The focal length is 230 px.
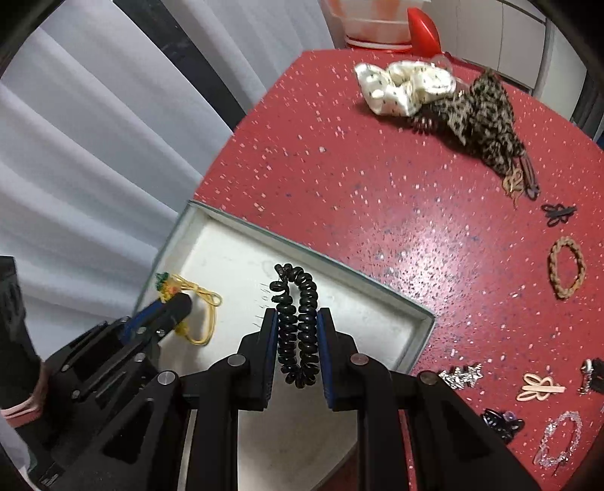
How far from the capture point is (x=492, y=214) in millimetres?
130

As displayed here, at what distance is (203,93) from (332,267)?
19.71 inches

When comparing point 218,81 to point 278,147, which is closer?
point 278,147

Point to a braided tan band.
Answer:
(565, 268)

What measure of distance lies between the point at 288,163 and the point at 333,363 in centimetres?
18.3

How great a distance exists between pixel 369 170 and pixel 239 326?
16.3cm

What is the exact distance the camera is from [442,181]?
152 mm

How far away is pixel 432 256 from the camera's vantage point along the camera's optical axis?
141 millimetres

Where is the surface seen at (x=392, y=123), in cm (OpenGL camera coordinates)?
(9.3, 12.9, -18.3)

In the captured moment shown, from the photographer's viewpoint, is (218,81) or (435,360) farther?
(218,81)

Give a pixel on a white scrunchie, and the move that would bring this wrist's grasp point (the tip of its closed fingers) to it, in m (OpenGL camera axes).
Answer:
(403, 87), offset (0.095, 0.189, -0.021)

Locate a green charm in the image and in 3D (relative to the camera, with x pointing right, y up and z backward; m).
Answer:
(162, 279), at (-0.100, -0.017, -0.153)

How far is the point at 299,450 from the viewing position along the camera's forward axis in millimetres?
126

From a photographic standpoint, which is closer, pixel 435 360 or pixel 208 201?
pixel 435 360

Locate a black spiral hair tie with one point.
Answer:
(298, 321)

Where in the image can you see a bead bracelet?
(559, 438)

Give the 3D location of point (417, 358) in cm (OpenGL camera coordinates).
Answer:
(6.0, -5.0, -9.6)

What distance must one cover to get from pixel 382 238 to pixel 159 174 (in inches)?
14.65

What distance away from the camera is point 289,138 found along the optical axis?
0.22 meters

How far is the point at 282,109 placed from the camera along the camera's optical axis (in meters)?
0.24

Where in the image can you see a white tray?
[423,316]

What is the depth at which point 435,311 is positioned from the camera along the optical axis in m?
0.13

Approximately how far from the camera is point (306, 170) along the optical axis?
0.20 meters
